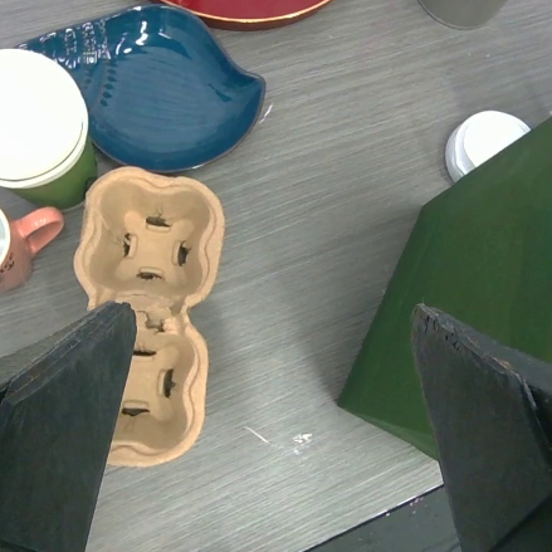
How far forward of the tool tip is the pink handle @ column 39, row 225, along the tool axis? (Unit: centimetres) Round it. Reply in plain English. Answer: Along where the gripper points, the separation between its tips and the pink handle @ column 39, row 225 is 16 centimetres.
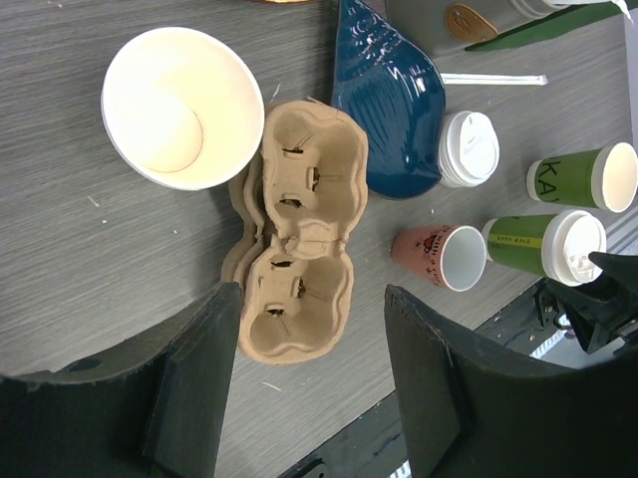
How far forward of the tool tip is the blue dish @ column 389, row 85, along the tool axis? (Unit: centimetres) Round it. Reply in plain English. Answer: Along where the gripper points, the separation between its tips and the blue dish @ column 389, row 85 is 31 centimetres.
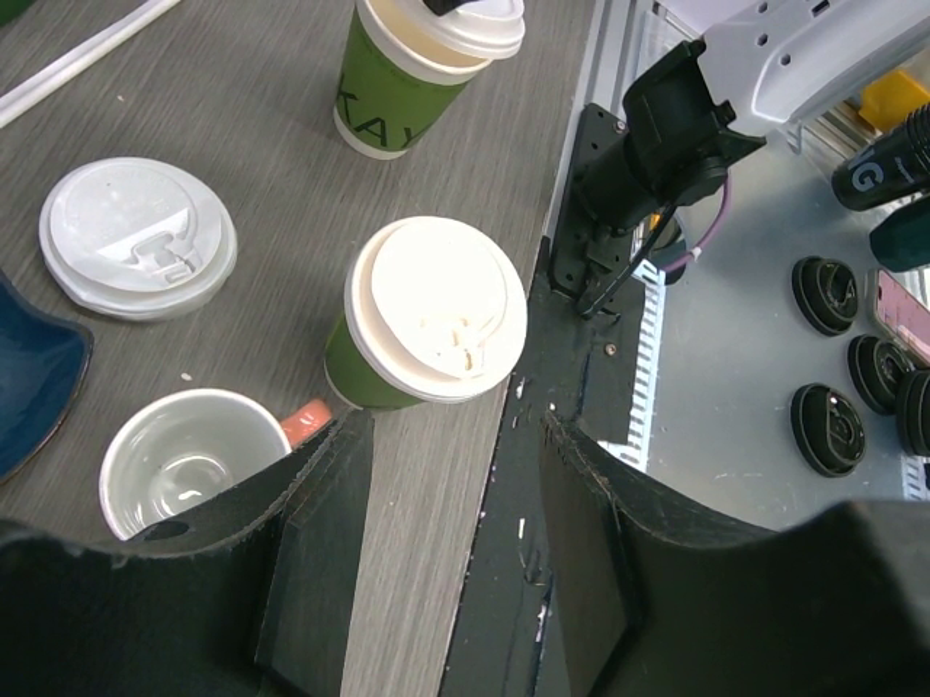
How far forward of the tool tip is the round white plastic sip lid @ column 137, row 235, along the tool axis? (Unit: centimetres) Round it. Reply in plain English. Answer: Along where the gripper points, the separation between its tips and the round white plastic sip lid @ column 137, row 235 is 15 centimetres.
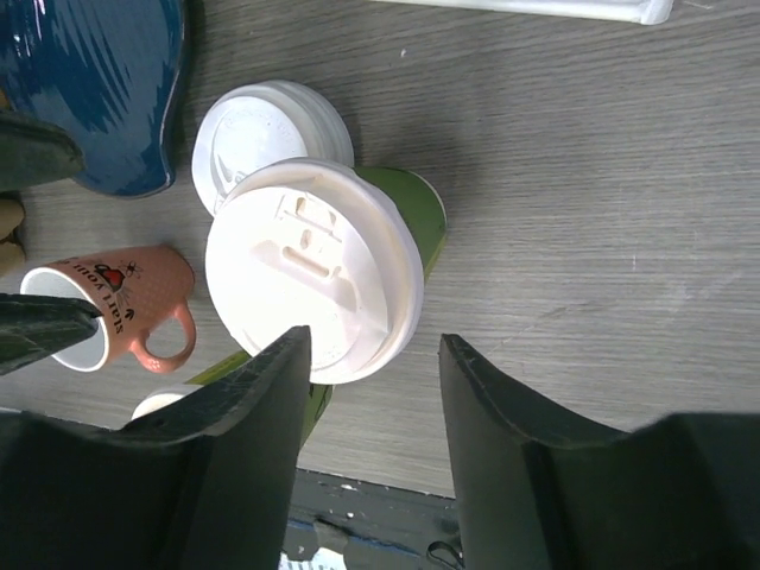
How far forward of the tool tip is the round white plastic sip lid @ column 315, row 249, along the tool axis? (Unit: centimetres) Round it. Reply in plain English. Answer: Along where the gripper points, the separation between its tips and the round white plastic sip lid @ column 315, row 249 is 3 centimetres.
